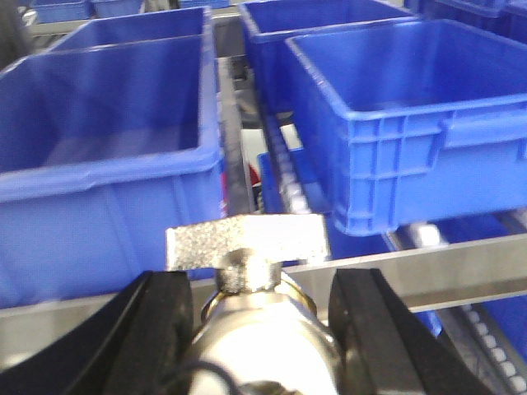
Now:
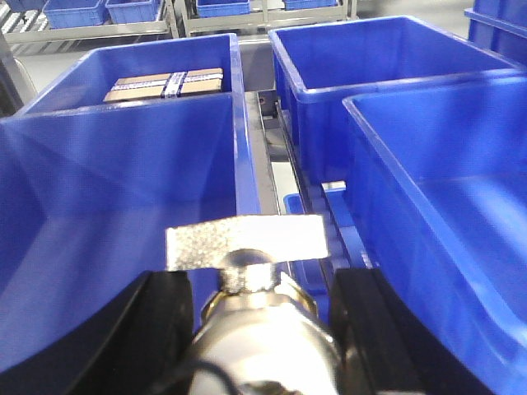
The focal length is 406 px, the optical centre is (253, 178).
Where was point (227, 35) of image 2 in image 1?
[202, 7]
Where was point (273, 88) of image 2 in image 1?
[243, 54]
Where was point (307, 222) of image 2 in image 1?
on the gripper
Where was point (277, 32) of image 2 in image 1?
[244, 4]
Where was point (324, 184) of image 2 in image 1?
[277, 114]
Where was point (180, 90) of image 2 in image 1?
hidden
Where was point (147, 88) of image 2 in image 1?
hidden
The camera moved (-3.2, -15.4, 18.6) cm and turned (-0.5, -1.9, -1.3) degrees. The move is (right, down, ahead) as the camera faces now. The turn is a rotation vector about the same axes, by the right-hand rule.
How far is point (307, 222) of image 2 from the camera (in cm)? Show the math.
In image 1: it moves with the camera, so can't triangulate
Estimated depth ≈ 11.0 cm
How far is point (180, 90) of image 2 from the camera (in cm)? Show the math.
In image 1: hidden, so can't triangulate
Estimated depth ≈ 84.8 cm
